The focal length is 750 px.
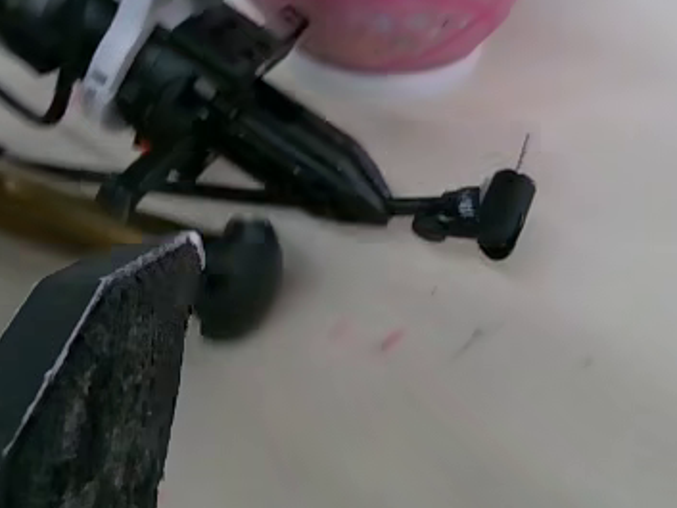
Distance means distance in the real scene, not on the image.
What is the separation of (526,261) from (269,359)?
10.7 cm

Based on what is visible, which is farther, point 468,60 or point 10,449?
point 468,60

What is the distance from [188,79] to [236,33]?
0.03 meters

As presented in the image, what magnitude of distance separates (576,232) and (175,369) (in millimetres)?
242

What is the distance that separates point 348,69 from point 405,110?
3.6 centimetres

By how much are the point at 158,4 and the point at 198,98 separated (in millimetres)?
34

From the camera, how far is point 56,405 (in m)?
0.07

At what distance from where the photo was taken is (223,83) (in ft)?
0.84

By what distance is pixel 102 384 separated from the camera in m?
0.07

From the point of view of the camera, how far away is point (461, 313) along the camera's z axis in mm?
275

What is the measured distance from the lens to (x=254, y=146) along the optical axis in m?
0.27

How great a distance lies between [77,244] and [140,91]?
70mm

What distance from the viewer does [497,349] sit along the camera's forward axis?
10.32 inches

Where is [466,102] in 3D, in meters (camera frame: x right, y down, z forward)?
(0.066, -0.078, 0.376)

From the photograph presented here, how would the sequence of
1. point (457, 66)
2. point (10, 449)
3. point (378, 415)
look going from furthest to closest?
point (457, 66), point (378, 415), point (10, 449)

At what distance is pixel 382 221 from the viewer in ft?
0.93

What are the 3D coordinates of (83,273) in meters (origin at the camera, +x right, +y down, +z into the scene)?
(-0.026, 0.002, 0.077)

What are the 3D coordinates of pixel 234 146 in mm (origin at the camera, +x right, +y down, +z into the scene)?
(-37, -39, 271)

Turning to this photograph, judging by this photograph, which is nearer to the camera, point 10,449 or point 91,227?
point 10,449

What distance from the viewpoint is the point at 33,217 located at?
0.29m

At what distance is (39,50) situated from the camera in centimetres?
27.0

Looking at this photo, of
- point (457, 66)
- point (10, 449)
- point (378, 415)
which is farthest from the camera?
point (457, 66)
